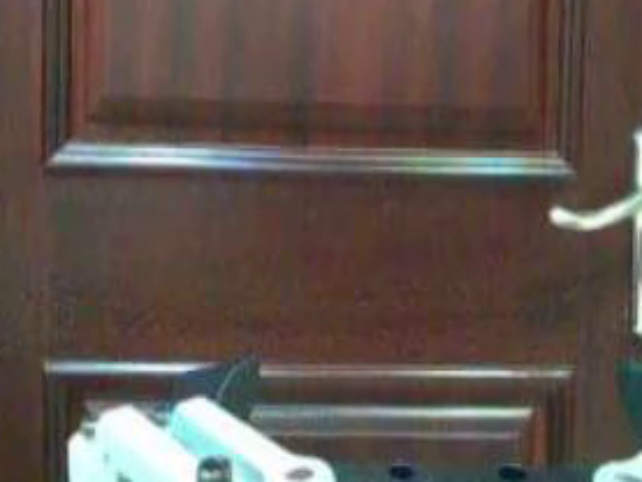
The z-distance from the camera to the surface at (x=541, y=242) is 61.9 cm.
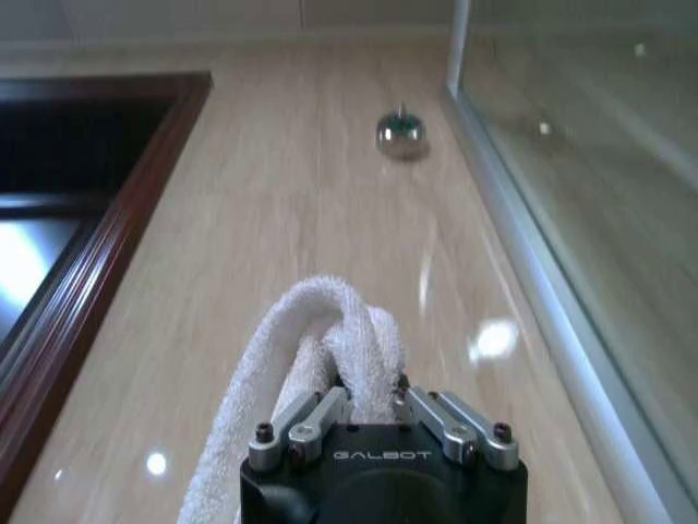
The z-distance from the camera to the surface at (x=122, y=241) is 46.0 cm.
